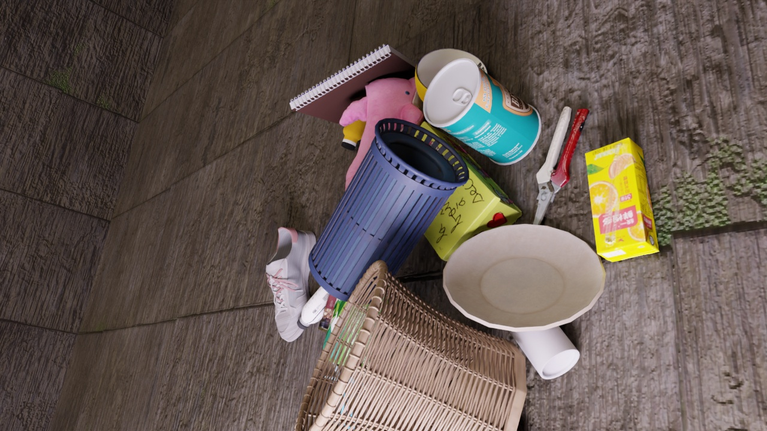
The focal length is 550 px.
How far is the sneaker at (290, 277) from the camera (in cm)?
110.3
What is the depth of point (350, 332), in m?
0.860
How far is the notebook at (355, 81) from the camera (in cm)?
100.5
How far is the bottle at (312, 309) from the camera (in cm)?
103.2
